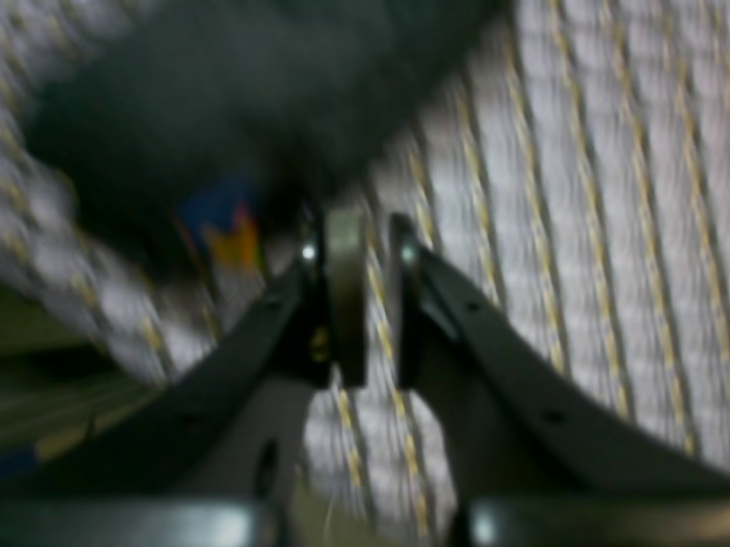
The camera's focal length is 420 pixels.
Does the spot at pixel [656, 309] sit beyond the 300 mm mark from the camera? (yes/no) No.
So how far away from us is the spot at pixel [348, 162] in this picture? 193 mm.
Out of the spot at pixel [11, 35] and the spot at pixel [304, 42], which is closer in? The spot at pixel [304, 42].
The spot at pixel [304, 42] and the spot at pixel [642, 382]: distance? 218 mm.
What distance separates the spot at pixel [718, 224] from the camera? 200 mm.
Find the distance between the spot at pixel [718, 224] and the spot at pixel [348, 162]. 185 mm.
How long would a straight line from the spot at pixel [656, 309] to the spot at pixel [11, 35] be? 352 mm.
please estimate depth for the spot at pixel [172, 362] 196 mm.
